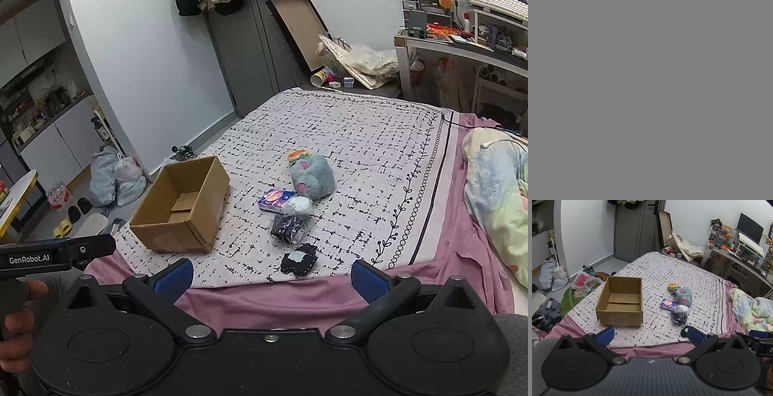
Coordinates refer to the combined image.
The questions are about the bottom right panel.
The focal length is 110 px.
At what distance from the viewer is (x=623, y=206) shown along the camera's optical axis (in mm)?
1145

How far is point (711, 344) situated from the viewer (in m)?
0.074

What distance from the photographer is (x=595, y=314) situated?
0.404 meters

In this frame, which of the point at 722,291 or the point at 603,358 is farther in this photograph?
the point at 722,291

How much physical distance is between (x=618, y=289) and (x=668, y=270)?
1.241 ft

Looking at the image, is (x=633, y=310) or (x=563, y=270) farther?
(x=563, y=270)

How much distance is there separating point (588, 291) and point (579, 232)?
75.0 centimetres

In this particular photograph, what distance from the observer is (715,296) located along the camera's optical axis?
576 mm

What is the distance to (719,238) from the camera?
68.9 cm

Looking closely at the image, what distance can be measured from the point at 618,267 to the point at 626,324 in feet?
4.548

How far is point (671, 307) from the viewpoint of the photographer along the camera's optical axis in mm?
457

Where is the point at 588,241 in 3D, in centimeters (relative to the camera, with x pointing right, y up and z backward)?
(-81.9, 77.2, -114.5)

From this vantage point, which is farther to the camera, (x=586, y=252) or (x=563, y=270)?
(x=586, y=252)

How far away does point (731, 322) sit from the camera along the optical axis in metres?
0.448

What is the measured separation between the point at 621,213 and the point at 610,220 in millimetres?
194

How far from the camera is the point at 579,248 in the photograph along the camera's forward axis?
3.529 ft

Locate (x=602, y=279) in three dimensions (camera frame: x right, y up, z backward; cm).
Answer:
(-60.1, 25.2, -127.1)
